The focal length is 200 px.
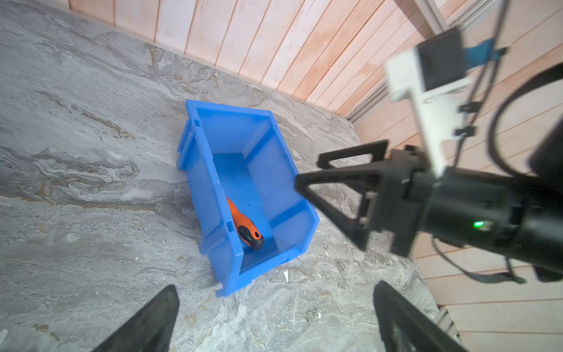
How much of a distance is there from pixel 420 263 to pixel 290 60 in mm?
744

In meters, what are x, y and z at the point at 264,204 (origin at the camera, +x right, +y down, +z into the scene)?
(-0.025, 0.045, 0.371)

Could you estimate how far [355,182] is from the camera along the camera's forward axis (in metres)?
0.17

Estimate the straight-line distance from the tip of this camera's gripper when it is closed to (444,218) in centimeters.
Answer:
13.5

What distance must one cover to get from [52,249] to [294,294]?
329mm

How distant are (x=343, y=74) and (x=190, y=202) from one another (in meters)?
0.62

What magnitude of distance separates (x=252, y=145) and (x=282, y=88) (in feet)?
1.14

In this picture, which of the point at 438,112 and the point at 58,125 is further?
the point at 58,125

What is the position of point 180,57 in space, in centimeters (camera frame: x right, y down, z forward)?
(-21.6, -25.4, 43.9)

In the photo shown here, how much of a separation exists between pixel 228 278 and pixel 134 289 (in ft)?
0.38

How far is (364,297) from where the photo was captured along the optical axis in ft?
1.45

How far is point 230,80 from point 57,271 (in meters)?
0.46

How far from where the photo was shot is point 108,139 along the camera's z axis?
11.41 inches

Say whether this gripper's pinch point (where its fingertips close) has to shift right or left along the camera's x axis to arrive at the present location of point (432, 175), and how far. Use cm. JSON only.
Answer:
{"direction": "right", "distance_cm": 11.4}

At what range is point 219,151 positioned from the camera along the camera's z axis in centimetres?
37.3

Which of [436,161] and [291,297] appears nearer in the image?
[436,161]

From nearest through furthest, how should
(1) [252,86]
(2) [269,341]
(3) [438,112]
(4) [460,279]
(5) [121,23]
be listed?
1. (3) [438,112]
2. (2) [269,341]
3. (5) [121,23]
4. (1) [252,86]
5. (4) [460,279]

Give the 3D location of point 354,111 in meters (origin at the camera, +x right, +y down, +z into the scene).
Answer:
(0.331, -0.273, 0.845)

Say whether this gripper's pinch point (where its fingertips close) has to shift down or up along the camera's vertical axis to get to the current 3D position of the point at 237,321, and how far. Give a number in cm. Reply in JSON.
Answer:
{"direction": "down", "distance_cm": 13.9}

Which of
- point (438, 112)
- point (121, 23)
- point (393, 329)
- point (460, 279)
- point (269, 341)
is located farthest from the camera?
point (460, 279)

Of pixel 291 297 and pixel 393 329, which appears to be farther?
pixel 291 297

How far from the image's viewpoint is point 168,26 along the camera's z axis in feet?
1.37

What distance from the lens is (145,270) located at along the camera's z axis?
0.25 metres

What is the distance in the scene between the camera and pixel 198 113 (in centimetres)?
27.1

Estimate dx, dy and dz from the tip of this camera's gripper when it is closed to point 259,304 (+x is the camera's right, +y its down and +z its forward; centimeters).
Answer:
(-2.7, 13.3, 21.6)

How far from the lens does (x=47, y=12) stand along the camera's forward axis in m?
0.33

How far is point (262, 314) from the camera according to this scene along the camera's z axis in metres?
0.30
